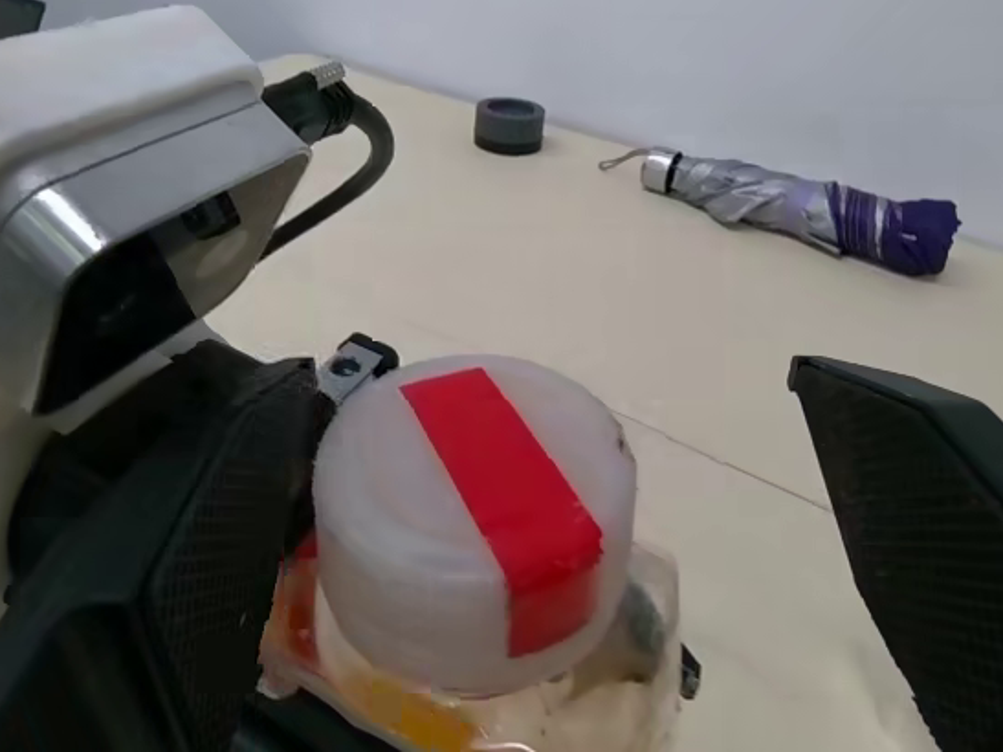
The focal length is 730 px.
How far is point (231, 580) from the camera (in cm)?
7.3
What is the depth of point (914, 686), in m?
0.075
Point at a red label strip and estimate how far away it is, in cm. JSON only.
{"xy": [545, 540], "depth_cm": 7.7}
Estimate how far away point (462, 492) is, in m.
0.083
